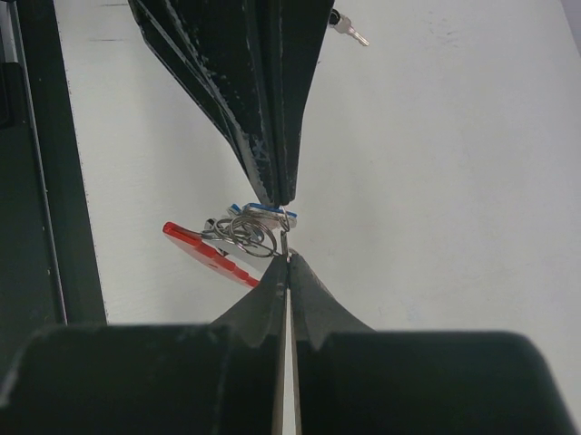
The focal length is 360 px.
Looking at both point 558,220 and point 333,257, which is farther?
point 558,220

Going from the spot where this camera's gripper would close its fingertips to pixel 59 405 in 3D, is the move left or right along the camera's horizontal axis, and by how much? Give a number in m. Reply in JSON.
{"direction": "left", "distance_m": 0.018}

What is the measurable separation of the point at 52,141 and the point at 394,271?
37.5 cm

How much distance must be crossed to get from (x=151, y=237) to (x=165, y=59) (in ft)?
0.810

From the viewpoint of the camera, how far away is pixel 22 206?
31.4cm

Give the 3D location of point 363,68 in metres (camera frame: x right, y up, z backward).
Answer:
(0.089, 0.190, -0.434)

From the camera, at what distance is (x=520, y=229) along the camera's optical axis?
0.454 meters

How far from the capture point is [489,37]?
0.496 m

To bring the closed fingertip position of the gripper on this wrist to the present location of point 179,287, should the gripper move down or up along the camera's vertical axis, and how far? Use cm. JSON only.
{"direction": "down", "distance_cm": 4.5}

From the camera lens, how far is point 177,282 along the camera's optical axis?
340 mm

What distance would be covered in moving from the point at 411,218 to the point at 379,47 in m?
0.222

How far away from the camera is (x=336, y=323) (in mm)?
80

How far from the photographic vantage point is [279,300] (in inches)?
3.77

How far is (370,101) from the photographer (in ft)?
1.408

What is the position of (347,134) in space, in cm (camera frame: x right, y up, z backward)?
(6.5, 10.3, -41.3)

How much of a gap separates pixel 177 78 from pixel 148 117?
0.263 meters

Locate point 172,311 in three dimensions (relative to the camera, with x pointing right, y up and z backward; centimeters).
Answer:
(-11.2, -8.4, -33.5)

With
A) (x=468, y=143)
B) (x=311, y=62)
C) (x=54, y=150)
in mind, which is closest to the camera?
(x=311, y=62)

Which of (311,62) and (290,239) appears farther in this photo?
(290,239)

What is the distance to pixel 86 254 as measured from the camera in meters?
0.326

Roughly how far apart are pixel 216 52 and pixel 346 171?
1.082 feet

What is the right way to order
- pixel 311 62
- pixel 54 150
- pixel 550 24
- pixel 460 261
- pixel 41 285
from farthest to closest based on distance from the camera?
pixel 550 24 > pixel 460 261 > pixel 54 150 > pixel 41 285 > pixel 311 62

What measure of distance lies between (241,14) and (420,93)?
42.5 centimetres

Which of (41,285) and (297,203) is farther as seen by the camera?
(297,203)

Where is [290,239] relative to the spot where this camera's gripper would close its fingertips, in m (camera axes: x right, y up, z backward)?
(0.001, -0.001, -0.225)

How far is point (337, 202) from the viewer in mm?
396

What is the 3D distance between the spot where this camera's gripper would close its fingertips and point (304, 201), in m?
0.241
